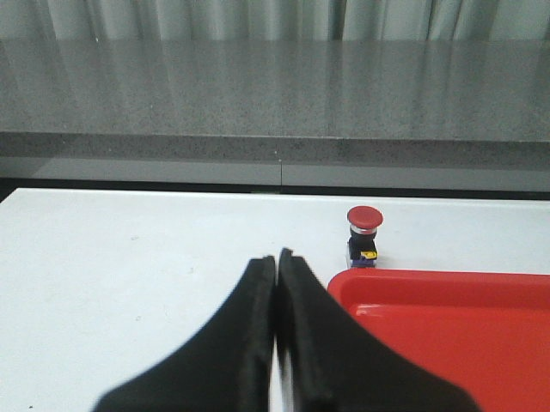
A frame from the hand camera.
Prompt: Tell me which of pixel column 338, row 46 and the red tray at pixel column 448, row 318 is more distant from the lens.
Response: Pixel column 338, row 46.

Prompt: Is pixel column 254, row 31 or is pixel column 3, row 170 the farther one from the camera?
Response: Pixel column 254, row 31.

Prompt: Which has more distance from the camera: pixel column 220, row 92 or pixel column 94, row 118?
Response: Pixel column 220, row 92.

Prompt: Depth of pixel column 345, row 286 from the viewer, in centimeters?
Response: 44 cm.

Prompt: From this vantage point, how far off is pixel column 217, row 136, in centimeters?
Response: 60 cm.

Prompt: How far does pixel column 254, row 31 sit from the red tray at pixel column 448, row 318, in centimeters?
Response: 95 cm.

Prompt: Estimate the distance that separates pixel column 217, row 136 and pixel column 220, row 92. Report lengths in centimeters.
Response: 20 cm.

